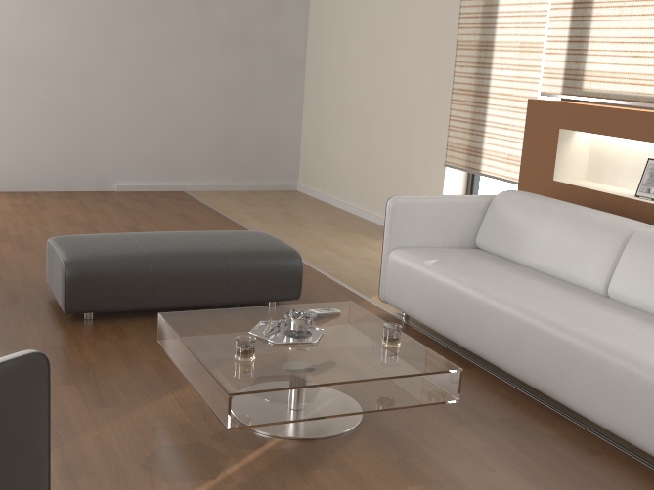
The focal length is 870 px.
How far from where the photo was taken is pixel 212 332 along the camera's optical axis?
3379mm

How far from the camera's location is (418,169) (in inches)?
271

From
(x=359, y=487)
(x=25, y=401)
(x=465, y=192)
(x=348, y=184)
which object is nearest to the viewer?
(x=25, y=401)

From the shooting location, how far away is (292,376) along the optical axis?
2.98m

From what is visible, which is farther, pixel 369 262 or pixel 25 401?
pixel 369 262

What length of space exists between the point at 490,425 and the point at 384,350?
542 mm

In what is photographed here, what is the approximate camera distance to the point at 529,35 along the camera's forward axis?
560 centimetres

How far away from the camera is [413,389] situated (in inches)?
128

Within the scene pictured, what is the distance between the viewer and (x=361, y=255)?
246 inches

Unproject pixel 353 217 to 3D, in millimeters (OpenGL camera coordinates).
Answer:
(233, 248, -7723)

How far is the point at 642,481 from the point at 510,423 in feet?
1.87

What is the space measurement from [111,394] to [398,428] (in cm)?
115

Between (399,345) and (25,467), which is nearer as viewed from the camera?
(25,467)

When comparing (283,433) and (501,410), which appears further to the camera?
(501,410)

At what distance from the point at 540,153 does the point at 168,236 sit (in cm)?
235

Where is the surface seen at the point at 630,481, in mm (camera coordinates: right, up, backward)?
(1055, -826, -3053)

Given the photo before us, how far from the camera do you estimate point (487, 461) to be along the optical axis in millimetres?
3125

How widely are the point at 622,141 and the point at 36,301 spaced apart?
346cm

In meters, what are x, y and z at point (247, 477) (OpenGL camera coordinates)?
(-0.26, -0.77, -2.87)

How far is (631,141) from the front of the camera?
5075 millimetres

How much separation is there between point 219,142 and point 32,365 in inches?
263

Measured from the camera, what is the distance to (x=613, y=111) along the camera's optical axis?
485 centimetres

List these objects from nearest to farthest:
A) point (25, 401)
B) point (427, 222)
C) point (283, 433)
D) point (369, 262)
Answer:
point (25, 401) → point (283, 433) → point (427, 222) → point (369, 262)
